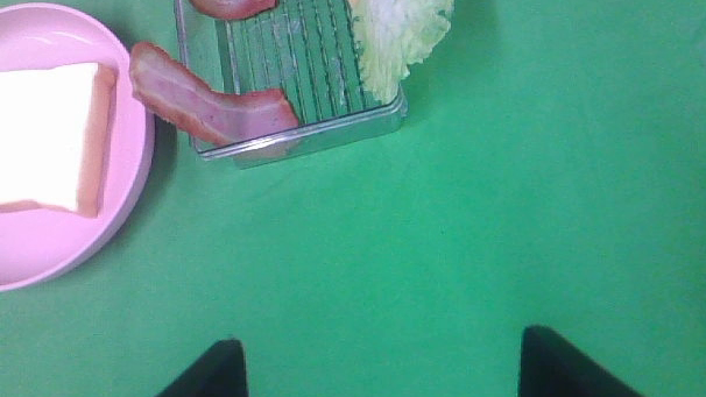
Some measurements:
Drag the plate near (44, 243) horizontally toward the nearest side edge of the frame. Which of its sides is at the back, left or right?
right
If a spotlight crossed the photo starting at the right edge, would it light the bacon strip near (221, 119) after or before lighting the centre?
after
